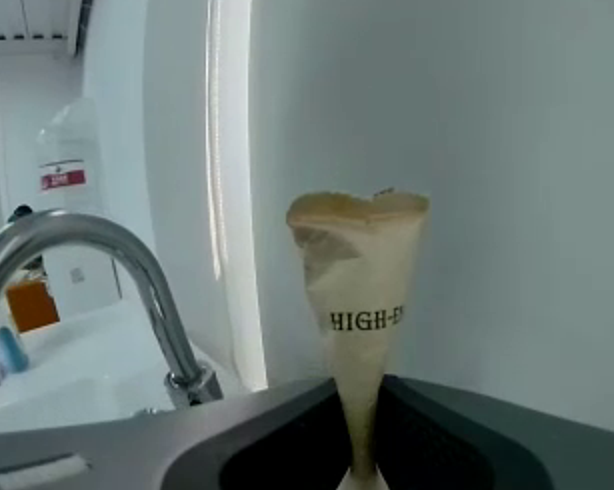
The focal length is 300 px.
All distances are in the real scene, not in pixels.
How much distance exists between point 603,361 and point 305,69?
448mm

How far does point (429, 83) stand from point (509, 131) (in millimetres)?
88

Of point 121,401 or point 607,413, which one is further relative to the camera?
point 121,401

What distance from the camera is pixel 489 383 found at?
24.5cm

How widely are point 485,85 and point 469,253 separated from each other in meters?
0.15

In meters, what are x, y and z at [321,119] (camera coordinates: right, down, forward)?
(0.014, -0.153, 0.352)

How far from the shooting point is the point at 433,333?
11.28 inches

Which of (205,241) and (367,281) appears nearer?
(367,281)

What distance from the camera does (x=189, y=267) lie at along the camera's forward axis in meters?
0.50

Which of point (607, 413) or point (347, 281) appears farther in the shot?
point (607, 413)

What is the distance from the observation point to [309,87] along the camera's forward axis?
0.36 metres

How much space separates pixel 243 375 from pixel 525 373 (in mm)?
510

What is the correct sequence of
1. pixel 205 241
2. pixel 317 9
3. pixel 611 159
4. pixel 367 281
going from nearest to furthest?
pixel 367 281 → pixel 611 159 → pixel 317 9 → pixel 205 241

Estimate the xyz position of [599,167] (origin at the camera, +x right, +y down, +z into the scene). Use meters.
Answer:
(0.203, -0.056, 0.148)

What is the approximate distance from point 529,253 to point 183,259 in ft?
1.57

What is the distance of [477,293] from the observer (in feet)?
0.79

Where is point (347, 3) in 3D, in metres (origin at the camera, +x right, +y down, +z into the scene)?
(0.035, -0.278, 0.288)

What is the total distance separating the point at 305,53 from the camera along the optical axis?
1.159 feet

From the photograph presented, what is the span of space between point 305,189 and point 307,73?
0.15 m

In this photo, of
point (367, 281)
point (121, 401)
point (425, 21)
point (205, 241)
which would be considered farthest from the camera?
point (205, 241)

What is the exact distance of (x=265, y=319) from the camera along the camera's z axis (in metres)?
0.55

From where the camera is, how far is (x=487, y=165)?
214 mm

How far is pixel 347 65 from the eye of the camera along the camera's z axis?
30.5 centimetres
